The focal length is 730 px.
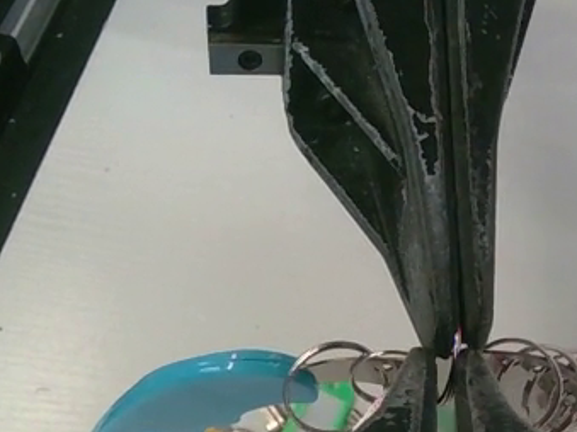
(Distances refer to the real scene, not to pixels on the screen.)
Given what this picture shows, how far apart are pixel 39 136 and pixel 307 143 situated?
27.5 cm

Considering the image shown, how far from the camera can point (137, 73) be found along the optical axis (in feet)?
1.449

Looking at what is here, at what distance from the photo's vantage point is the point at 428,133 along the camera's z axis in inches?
5.43

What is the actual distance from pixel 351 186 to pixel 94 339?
0.210 metres

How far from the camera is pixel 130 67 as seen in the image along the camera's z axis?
444mm

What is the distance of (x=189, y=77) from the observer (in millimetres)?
440

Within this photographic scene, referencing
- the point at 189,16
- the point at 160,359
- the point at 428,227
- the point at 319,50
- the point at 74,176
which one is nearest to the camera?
the point at 428,227

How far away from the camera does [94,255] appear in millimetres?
373

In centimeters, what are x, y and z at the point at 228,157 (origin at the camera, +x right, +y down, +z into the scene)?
(-2.9, -3.0, 40.8)

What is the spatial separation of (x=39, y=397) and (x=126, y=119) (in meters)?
0.156

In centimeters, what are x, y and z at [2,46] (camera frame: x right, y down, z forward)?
(-14.9, -8.9, 44.6)

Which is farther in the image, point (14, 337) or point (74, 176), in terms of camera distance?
point (74, 176)

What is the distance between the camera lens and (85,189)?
0.396 metres

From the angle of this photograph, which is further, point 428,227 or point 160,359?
point 160,359

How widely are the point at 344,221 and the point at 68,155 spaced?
0.470 ft

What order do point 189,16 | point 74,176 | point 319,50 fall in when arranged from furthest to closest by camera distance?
point 189,16
point 74,176
point 319,50

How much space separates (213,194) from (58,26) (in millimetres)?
156

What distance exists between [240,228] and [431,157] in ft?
0.816

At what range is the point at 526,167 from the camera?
40.6 cm

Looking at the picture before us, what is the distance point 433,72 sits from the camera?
5.45 inches

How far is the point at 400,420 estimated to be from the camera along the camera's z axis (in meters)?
0.100

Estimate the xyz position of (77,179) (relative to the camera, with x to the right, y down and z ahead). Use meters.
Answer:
(-0.101, -0.017, 0.399)
